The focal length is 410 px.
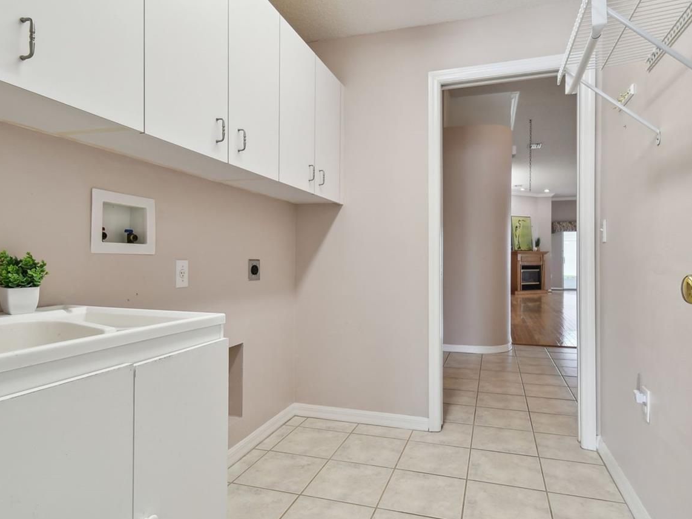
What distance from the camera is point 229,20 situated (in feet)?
5.22

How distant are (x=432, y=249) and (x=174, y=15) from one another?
176 cm

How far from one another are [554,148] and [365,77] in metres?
4.98

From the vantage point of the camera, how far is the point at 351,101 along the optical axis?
2.73 m

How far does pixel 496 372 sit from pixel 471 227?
1.63 metres

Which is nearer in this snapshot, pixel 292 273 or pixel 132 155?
pixel 132 155

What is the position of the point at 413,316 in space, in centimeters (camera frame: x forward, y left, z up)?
(259, -43, -36)

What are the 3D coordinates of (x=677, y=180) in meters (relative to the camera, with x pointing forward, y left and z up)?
(1.28, -1.07, 0.26)

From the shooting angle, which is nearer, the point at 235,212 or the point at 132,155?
the point at 132,155

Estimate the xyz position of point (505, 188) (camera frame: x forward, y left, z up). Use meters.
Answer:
(4.69, -1.85, 0.82)

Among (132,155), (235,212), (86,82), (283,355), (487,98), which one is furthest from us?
(487,98)

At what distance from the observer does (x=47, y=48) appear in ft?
3.15

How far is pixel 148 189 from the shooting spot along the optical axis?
1701 mm

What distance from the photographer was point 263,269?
8.17 feet

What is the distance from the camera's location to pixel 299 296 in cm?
285

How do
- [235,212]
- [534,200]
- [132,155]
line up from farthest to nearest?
[534,200] → [235,212] → [132,155]

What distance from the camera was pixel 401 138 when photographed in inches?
103

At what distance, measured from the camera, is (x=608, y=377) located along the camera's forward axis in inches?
81.5

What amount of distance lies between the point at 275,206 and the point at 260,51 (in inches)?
38.9

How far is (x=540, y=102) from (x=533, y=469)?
392 centimetres

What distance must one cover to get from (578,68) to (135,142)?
145 cm

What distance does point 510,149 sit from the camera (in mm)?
4719
